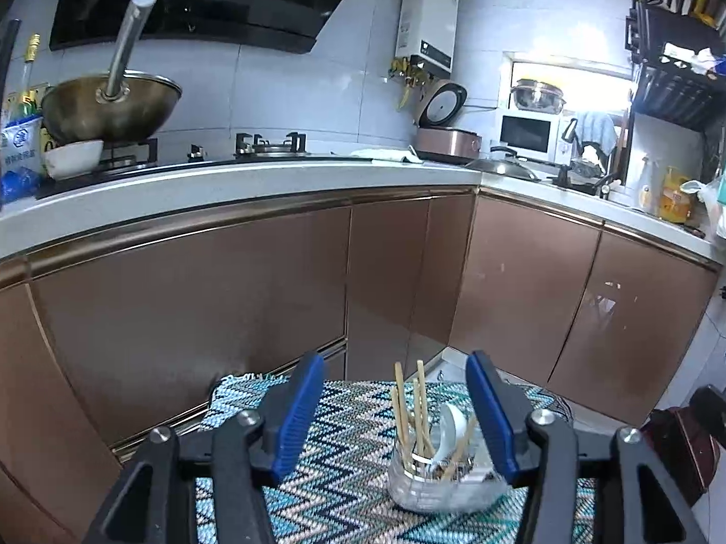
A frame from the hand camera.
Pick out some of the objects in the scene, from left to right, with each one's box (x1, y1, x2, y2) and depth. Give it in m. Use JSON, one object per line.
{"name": "clear plastic utensil holder", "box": [387, 428, 509, 513], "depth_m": 0.272}
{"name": "white spoon", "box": [427, 402, 467, 472], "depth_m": 0.275}
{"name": "white microwave", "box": [495, 108, 574, 165], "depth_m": 1.298}

